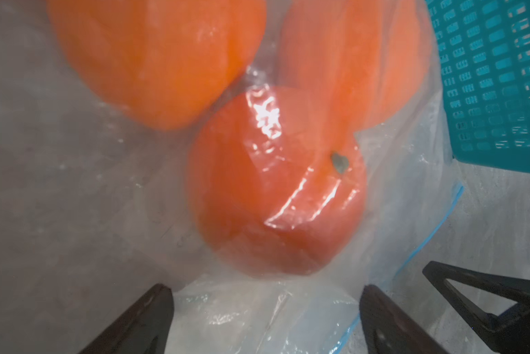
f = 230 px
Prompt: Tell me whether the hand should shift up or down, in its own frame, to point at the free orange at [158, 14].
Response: Go up.

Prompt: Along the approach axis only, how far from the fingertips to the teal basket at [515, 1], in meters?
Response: 0.138 m.

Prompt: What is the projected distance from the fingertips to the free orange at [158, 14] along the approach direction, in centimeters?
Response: The free orange at [158, 14] is 1.1 cm ahead.

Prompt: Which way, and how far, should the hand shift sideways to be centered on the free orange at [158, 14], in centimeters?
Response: Looks like 3.0 cm to the left.

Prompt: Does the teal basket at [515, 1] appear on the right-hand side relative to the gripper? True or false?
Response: True

